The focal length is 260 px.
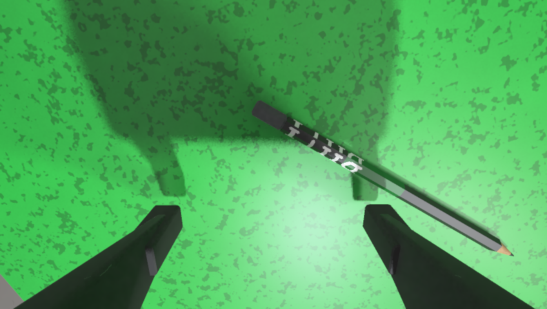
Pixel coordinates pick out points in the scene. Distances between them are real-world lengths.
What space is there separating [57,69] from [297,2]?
10.2cm

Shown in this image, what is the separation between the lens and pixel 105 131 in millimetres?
115

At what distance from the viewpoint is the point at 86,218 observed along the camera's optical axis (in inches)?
5.04

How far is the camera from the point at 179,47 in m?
0.10

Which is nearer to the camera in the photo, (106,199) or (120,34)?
(120,34)

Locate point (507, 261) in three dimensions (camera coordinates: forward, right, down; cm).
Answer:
(13.0, 11.8, 5.4)

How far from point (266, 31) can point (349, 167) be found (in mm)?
65

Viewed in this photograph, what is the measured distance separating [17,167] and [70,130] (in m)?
0.03

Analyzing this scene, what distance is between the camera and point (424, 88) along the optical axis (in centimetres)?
10.6

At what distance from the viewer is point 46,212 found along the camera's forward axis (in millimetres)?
127

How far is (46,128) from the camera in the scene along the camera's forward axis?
0.377ft

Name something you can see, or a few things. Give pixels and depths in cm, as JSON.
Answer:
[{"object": "pencil", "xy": [376, 176], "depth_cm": 11.1}]

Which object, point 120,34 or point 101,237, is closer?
point 120,34

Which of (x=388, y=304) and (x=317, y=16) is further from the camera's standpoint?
(x=388, y=304)

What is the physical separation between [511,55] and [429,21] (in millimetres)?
36

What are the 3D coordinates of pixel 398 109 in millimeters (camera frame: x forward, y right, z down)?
(109, 53, -19)

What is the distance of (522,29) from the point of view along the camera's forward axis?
99 mm

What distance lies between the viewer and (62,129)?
0.12m
